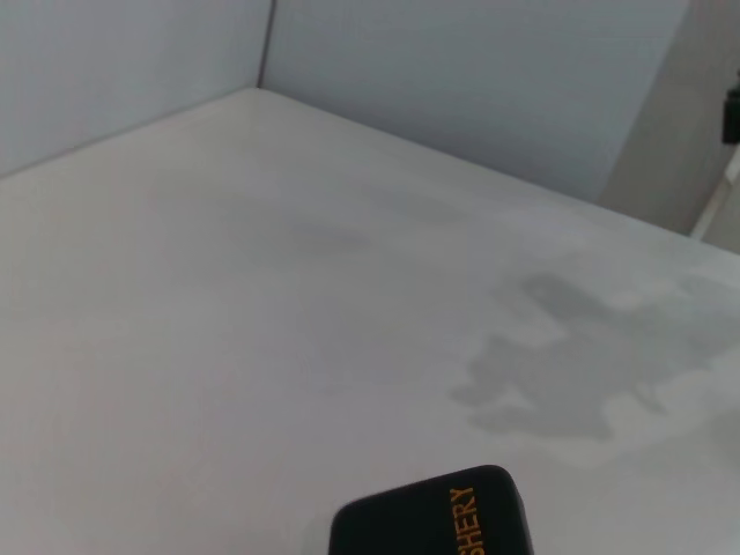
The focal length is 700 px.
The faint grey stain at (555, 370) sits 42.8 cm from the camera.
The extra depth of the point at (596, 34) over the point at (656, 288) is 11.9 cm.
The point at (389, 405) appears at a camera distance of 35.9 cm.
